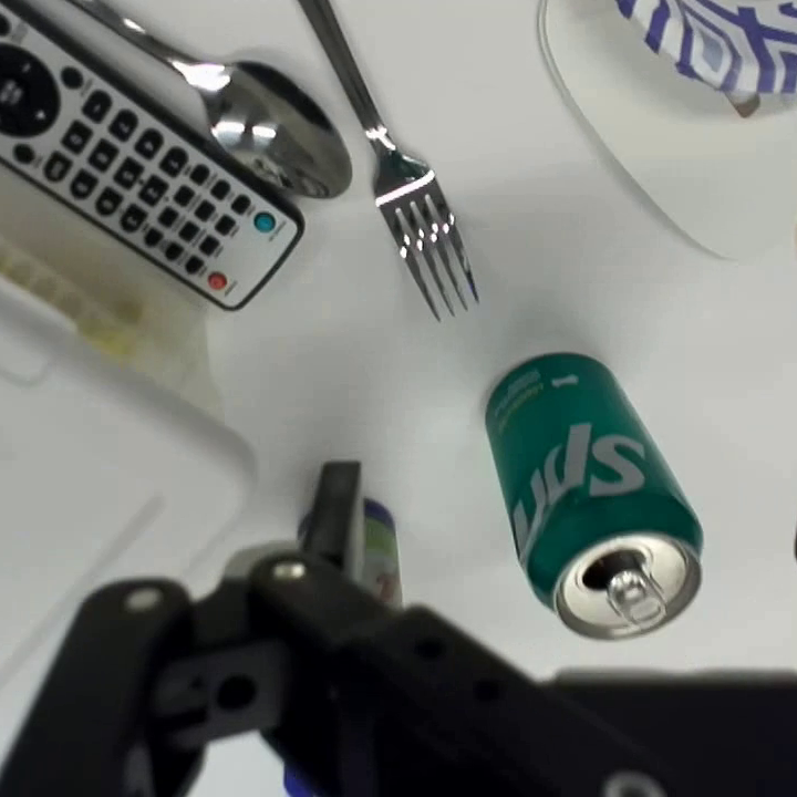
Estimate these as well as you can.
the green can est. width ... 2.5 inches
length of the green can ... 4.9 inches
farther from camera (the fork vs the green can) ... the fork
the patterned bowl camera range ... 11.5 inches
